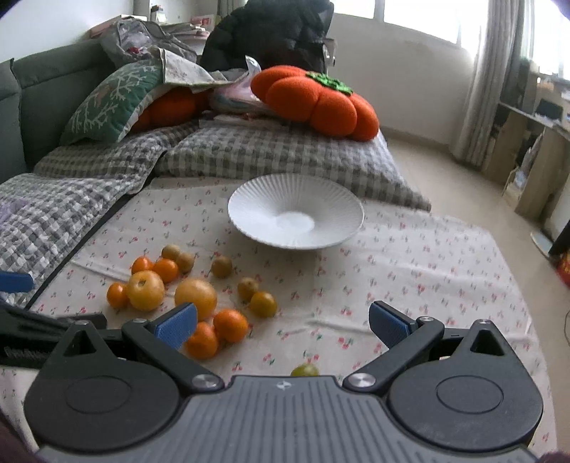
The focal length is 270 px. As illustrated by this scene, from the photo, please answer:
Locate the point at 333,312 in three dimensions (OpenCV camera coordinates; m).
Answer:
(0.063, 0.087, 0.316)

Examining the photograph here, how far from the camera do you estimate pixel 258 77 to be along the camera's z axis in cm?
60.6

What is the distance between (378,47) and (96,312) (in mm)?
2551

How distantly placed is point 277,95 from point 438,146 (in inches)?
87.66

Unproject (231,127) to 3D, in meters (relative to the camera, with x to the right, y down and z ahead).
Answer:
(-0.134, -0.296, 0.633)

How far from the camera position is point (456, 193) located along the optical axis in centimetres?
147.3

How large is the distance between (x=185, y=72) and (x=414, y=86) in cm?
211.5

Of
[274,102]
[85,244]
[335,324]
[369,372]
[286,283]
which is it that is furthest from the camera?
[274,102]

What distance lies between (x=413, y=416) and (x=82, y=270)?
453 mm

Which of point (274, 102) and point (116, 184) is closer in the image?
point (116, 184)

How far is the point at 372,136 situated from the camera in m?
0.641

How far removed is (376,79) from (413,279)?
89.11 inches

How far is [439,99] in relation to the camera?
1843mm

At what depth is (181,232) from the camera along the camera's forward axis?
0.417 meters

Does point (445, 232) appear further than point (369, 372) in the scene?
Yes

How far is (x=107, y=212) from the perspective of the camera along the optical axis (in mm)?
442

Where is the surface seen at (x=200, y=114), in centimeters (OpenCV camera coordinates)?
(-27.9, -43.0, 79.2)

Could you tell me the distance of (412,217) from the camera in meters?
0.489

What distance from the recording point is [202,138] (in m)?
0.574

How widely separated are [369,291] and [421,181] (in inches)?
60.48

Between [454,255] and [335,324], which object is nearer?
[335,324]

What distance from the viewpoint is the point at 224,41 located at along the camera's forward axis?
1.009m

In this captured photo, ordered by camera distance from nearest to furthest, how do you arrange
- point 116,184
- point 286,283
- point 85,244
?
point 286,283
point 85,244
point 116,184
